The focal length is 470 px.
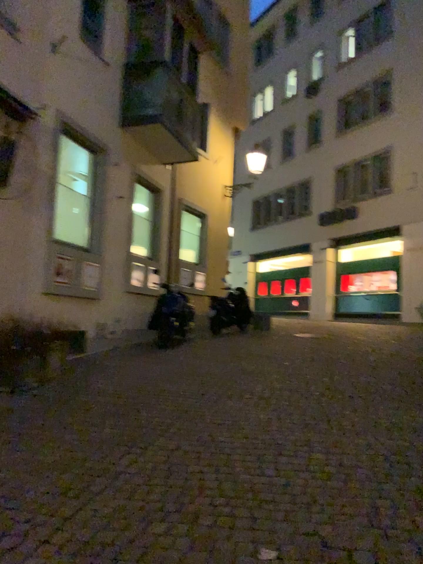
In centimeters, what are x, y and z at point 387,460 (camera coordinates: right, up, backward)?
(119, -124, -316)

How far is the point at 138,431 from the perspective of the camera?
3.82m

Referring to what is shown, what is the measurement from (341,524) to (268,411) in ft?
6.59

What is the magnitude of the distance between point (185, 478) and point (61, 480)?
0.76 meters

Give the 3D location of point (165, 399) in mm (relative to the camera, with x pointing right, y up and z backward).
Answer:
(-470, -1272, -4855)

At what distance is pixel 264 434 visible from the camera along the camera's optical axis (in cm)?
375

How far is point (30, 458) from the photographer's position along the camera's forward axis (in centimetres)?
319

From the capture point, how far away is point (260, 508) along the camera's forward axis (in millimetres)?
2523

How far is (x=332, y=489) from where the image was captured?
2.74 m

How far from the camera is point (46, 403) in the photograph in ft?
14.6

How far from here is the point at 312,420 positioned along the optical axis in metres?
4.05

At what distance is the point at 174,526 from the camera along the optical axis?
92.6 inches

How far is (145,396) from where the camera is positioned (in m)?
4.92

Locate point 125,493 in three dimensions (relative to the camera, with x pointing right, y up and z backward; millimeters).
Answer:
(-497, -1271, -2740)
